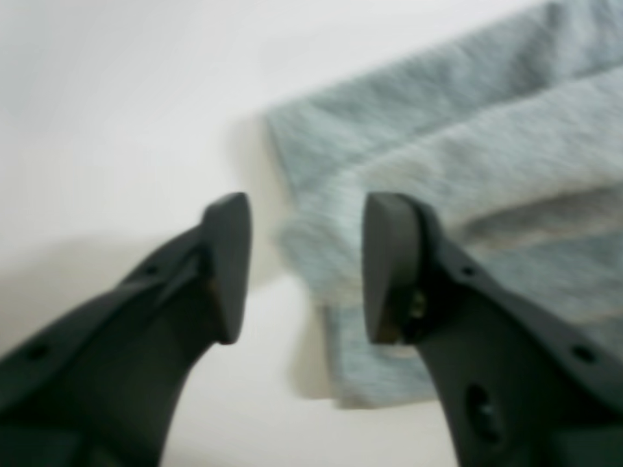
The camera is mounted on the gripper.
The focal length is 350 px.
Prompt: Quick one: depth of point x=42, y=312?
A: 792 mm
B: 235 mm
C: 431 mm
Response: B

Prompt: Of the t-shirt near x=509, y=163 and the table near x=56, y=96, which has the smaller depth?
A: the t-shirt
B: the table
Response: A

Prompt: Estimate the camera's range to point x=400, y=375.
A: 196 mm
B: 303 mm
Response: A

